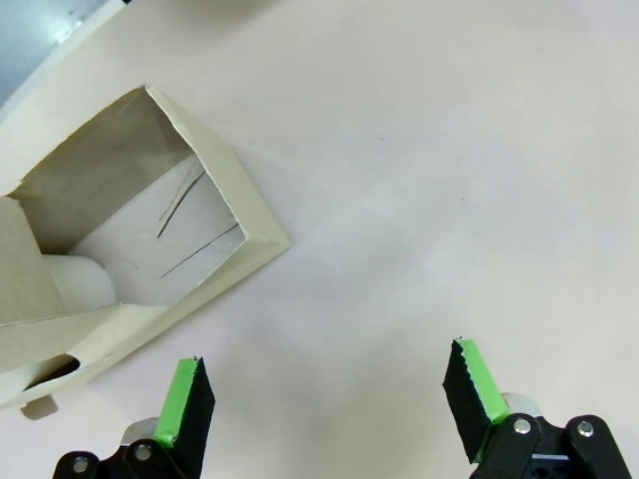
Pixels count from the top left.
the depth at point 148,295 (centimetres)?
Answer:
About 24.6cm from the camera.
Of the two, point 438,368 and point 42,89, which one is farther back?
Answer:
Point 42,89, I'd say.
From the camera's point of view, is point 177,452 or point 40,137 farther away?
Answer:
I'd go with point 40,137.
